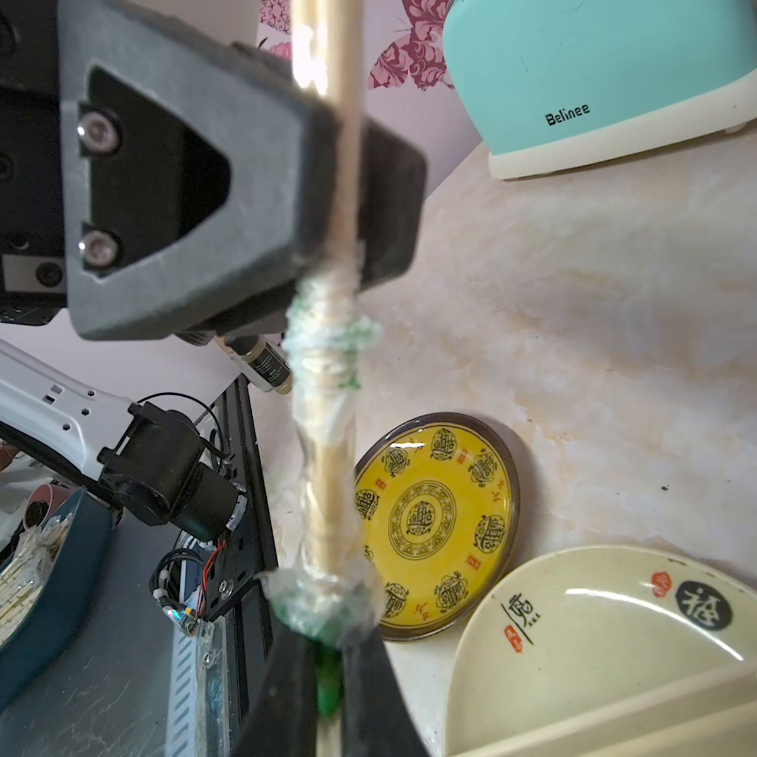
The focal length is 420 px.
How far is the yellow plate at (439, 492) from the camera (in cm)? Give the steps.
Physical size ~ 14.0 cm
Edge pixels: (421, 416), (462, 617)
Size in pixels = sqrt((462 - 421)**2 + (617 - 416)**2) = 205 px
Distance = focal length * physical size / size in pixels = 420 * 14.0 / 205 = 28.7 cm
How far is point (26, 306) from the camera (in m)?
0.11
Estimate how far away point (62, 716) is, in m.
0.46
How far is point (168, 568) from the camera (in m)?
0.49
